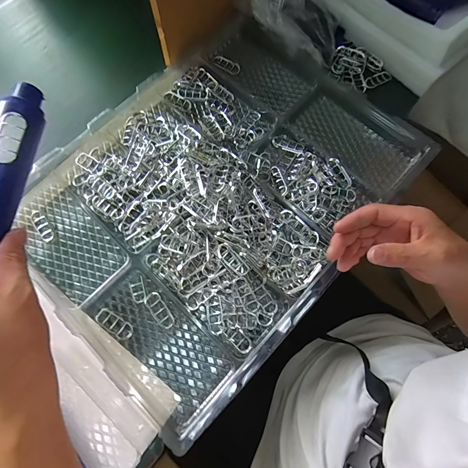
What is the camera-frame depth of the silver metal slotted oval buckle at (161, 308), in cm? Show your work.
Edge pixels: (148, 293), (171, 327)
Physical size across the view ≈ 5.5 cm
Size in the image = √((171 − 148)² + (327 − 293)²) = 41 px
Focal length ≈ 290 px
Depth = focal length × physical size / size in the image = 290 × 5.5 / 41 = 38.9 cm
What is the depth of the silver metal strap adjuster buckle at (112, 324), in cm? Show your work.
Edge pixels: (98, 311), (130, 337)
Physical size across the view ≈ 5.5 cm
Size in the image = √((130 − 98)² + (337 − 311)²) = 41 px
Depth = focal length × physical size / size in the image = 290 × 5.5 / 41 = 38.9 cm
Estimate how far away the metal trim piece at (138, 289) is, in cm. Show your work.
Edge pixels: (137, 276), (142, 302)
Physical size across the view ≈ 3.7 cm
Size in the image = √((142 − 137)² + (302 − 276)²) = 26 px
Depth = focal length × physical size / size in the image = 290 × 3.7 / 26 = 41.3 cm
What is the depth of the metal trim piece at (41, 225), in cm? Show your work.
Edge pixels: (33, 210), (52, 242)
Physical size across the view ≈ 5.4 cm
Size in the image = √((52 − 33)² + (242 − 210)²) = 37 px
Depth = focal length × physical size / size in the image = 290 × 5.4 / 37 = 42.3 cm
